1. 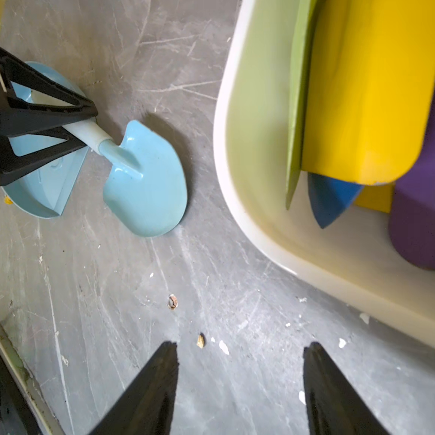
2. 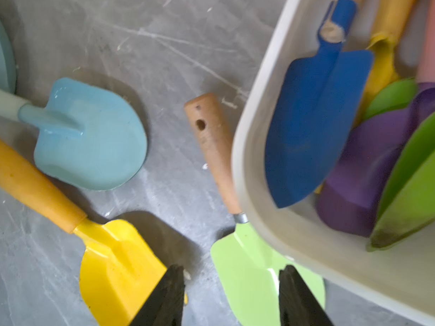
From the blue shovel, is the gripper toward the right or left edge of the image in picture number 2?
left
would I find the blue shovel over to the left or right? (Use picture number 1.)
left
